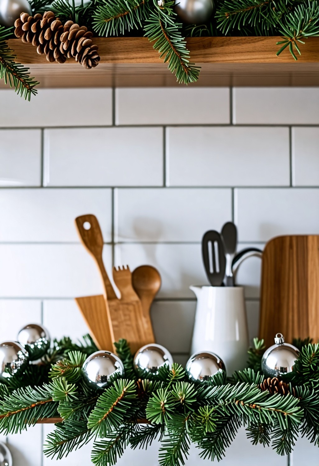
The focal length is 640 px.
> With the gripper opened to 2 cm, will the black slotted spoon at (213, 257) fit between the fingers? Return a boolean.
false
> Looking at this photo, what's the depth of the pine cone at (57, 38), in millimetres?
Approximately 1135 mm.
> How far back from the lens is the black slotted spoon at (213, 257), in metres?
Depth: 1.332 m.
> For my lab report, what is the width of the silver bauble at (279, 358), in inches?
Just about 2.7 in.
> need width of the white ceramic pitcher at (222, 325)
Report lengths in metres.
Maybe 0.109 m.
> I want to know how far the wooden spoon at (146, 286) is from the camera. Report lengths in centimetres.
That's 136.3 cm.
